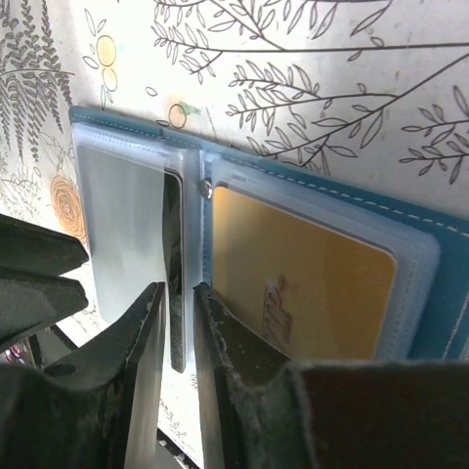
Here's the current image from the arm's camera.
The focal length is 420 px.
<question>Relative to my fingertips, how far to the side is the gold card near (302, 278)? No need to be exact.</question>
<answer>Roughly 3 centimeters right for the gold card near (302, 278).</answer>
